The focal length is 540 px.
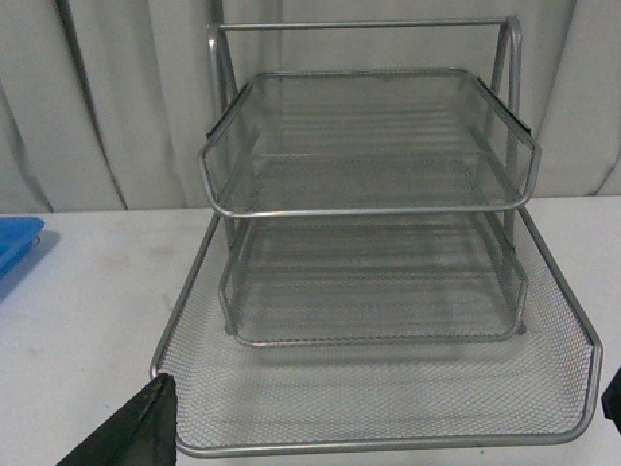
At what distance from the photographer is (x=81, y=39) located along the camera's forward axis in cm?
64.6

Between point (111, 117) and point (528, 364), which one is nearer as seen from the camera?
point (528, 364)

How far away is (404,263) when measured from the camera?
2.023ft

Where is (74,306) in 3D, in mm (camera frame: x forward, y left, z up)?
(590, 257, -80)

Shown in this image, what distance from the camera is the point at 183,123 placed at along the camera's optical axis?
68.9cm

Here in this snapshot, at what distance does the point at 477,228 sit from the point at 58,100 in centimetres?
54.9

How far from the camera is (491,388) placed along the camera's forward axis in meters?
0.32

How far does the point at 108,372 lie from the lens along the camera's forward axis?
49.3 cm

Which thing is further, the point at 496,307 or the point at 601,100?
the point at 601,100

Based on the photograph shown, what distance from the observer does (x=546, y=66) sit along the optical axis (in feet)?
2.21

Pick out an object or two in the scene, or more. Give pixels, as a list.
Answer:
- silver wire rack [371, 264]

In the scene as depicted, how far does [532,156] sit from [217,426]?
0.30m

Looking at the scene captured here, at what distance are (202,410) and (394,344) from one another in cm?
23.5

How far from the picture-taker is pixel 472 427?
0.957 feet

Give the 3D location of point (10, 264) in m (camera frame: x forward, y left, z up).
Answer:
(0.625, 0.345, -0.037)

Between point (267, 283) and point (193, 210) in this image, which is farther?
point (193, 210)

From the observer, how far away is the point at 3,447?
42.4 centimetres

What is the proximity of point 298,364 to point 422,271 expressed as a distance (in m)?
0.20
